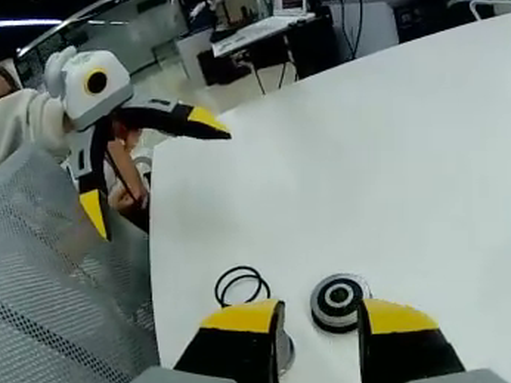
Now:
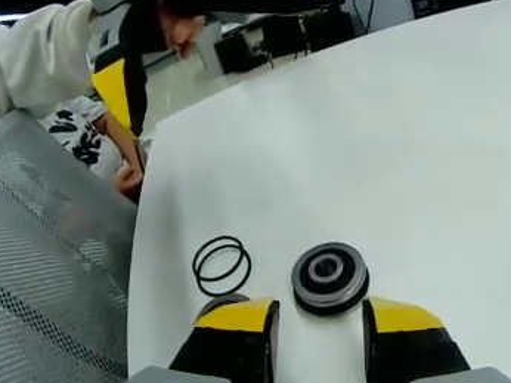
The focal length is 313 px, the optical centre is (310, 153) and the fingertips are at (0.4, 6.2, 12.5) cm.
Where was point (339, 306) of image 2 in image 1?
[350, 325]
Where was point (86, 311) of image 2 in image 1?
[118, 339]
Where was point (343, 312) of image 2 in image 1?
[353, 330]
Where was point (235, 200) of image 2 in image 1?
[246, 232]
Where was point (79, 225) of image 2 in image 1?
[93, 254]
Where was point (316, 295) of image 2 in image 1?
[331, 317]
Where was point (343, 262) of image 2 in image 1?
[353, 290]
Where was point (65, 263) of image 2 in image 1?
[91, 296]
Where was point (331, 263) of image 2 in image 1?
[343, 291]
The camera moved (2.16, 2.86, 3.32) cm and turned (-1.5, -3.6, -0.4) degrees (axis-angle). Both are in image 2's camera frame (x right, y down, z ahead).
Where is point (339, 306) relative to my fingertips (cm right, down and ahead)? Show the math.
Same point in image 1: (350, 325)
Lens distortion: too large to triangulate
Depth by eye ≈ 14.8 cm
Right of the camera ≈ 1.5 cm
Down from the camera ≈ 7.9 cm
Offset = (right, down, depth) - fingertips = (1.5, 7.9, 14.8) - (0.4, 6.2, 12.5) = (1.1, 1.7, 2.3) cm
Would closing now pinch that exact spot? no
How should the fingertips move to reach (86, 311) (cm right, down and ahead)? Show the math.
Same point in image 1: (118, 339)
Lens distortion: too large to triangulate
Depth by eye ≈ 18.1 cm
Right of the camera ≈ -18.1 cm
Down from the camera ≈ 12.8 cm
Offset = (right, down, depth) - fingertips = (-18.1, 12.8, 18.1) - (0.4, 6.2, 12.5) = (-18.5, 6.6, 5.6) cm
Would closing now pinch that exact spot? no
